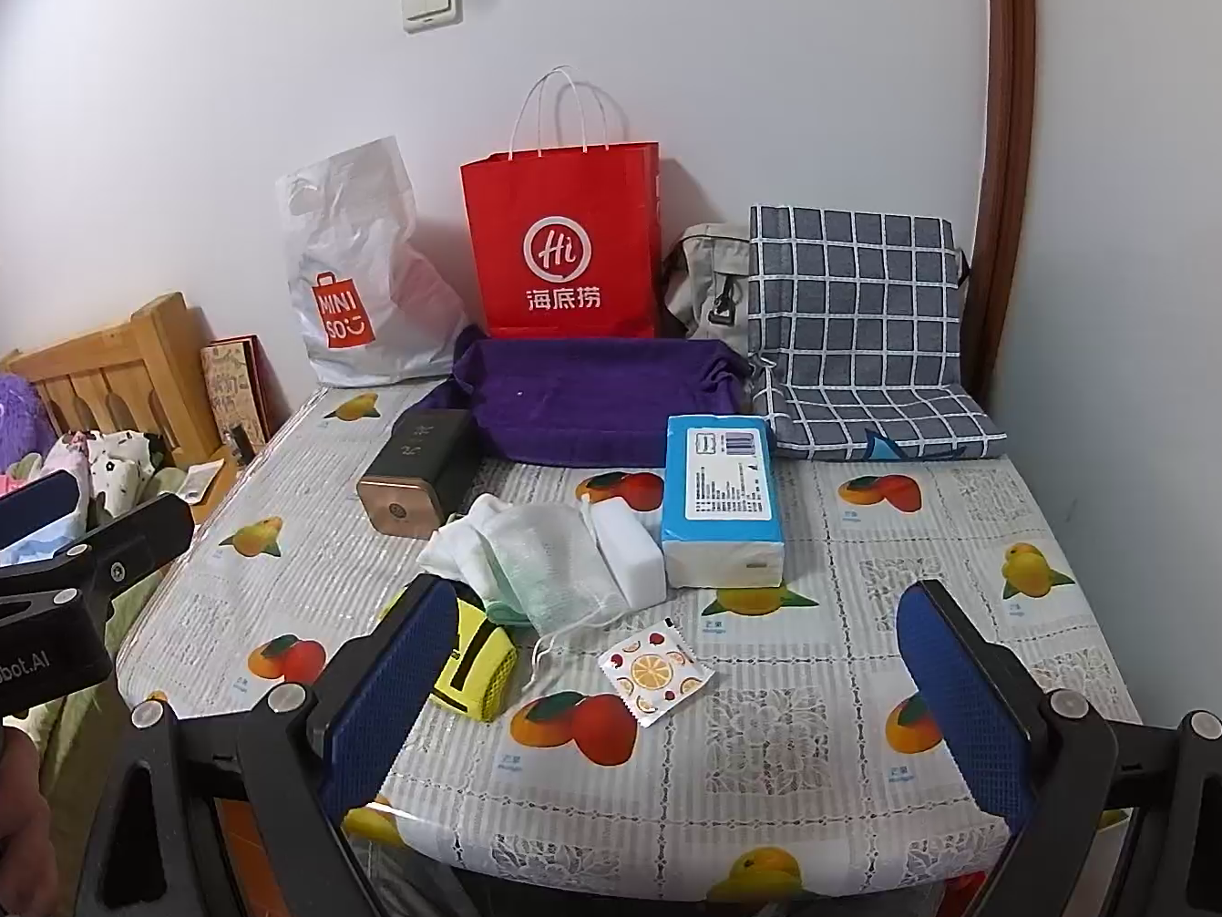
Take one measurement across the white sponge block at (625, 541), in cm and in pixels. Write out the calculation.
Physical size ≈ 8.8 cm
Endpoints: (607, 501), (655, 604)
Apparent size = √((655 − 607)² + (604 − 501)²) = 114 px
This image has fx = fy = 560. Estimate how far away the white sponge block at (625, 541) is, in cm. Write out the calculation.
Depth = focal length × physical size / apparent size = 560 × 8.8 / 114 = 43.2 cm
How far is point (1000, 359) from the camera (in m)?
0.770
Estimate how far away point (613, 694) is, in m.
0.349
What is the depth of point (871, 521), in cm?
47.9
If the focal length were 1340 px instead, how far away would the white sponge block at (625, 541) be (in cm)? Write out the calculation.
Depth = focal length × physical size / apparent size = 1340 × 8.8 / 114 = 103.4 cm
